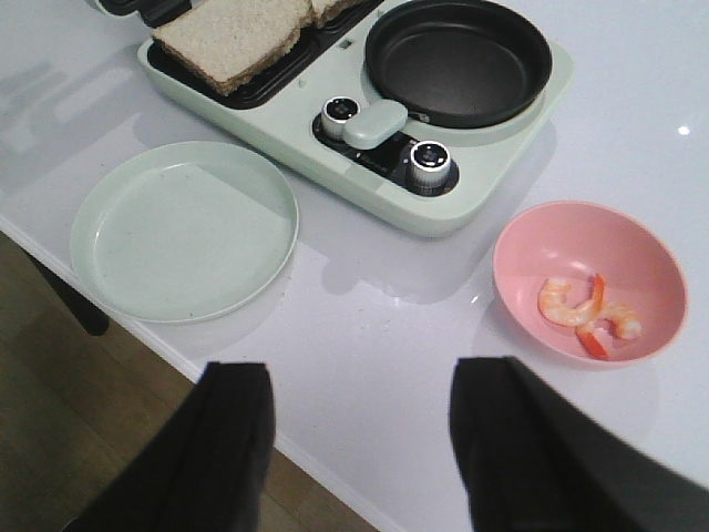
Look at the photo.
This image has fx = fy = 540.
How far is the spot at (515, 100) from where the picture was taken? Report lengths in millimeters. No need to be exact.
The distance from the camera to the spot at (515, 100) is 487 mm.
Is the spot at (102, 305) less than 200 mm out from the lens? Yes or no?
No
Tell me how far into the scene the spot at (701, 185) sits, measured from the camera. Report lengths in millimeters. No need to be exact.
The range from the camera to the spot at (701, 185) is 513 mm.
